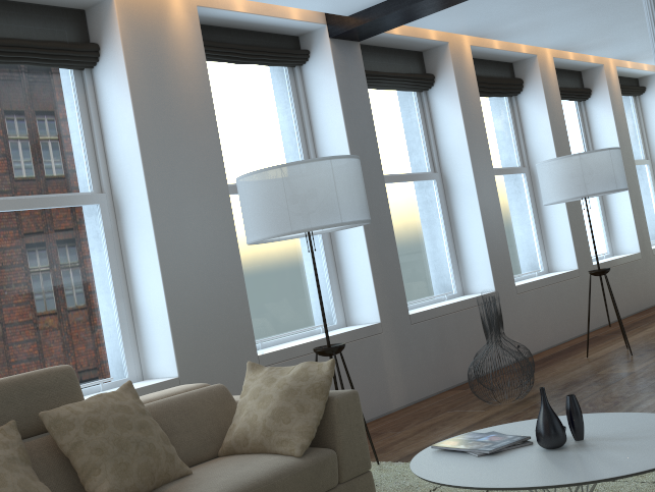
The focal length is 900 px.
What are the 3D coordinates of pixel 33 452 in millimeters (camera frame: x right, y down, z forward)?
(-1169, 823, 3520)

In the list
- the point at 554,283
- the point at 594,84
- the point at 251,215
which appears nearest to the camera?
the point at 251,215

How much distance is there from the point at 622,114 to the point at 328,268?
6056 mm

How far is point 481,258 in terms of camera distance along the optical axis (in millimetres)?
8415

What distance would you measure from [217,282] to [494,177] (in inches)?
153

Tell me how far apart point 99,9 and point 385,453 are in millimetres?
3203

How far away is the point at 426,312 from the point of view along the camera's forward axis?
292 inches

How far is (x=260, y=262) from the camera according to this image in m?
6.46

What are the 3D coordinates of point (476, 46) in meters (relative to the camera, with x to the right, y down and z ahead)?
(1.42, -1.92, 8.82)

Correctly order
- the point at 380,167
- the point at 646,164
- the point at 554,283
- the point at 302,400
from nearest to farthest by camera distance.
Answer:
the point at 302,400
the point at 380,167
the point at 554,283
the point at 646,164

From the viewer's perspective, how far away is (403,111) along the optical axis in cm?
833

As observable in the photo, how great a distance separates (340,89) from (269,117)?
605 millimetres

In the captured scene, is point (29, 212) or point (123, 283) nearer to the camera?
point (29, 212)

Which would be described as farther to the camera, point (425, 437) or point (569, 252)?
point (569, 252)

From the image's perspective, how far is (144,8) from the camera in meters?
5.50

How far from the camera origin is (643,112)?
513 inches

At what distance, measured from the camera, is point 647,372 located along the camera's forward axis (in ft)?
22.4

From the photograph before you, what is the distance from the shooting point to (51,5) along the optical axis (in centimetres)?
530

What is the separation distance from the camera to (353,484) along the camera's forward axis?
13.3 ft

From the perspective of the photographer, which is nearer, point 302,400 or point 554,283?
point 302,400

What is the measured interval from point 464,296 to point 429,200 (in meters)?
0.93

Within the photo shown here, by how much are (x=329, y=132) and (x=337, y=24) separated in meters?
0.82

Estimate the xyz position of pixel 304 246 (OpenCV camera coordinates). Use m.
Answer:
(-0.18, 0.00, 6.88)
